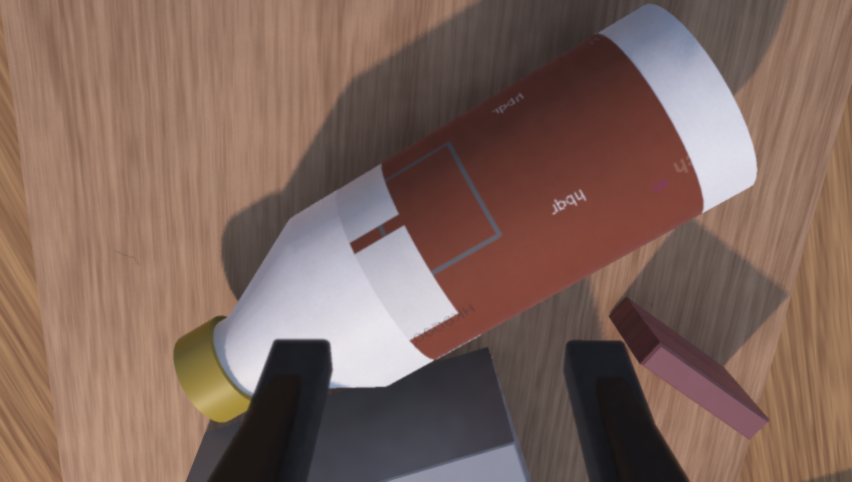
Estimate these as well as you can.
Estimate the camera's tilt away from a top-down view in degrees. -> 21
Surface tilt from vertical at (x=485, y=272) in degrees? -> 86
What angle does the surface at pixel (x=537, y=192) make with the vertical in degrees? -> 71
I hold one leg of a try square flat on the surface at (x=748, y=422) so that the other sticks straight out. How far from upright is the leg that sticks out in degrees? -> 0
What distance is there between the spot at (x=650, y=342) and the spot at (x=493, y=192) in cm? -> 8
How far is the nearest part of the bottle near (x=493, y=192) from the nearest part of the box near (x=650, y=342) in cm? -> 3
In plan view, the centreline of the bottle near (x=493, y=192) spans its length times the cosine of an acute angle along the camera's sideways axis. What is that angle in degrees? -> 31
